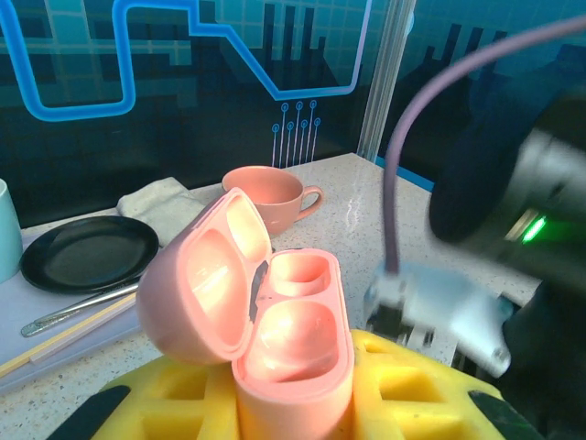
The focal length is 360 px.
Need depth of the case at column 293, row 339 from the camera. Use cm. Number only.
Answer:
7.2
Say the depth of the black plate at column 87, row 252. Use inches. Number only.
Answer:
17.4
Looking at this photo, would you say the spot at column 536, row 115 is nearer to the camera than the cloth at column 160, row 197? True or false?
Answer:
true
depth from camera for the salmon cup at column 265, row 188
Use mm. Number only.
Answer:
559
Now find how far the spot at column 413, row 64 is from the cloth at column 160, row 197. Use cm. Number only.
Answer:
58.6
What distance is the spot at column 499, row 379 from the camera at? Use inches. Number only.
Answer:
6.8
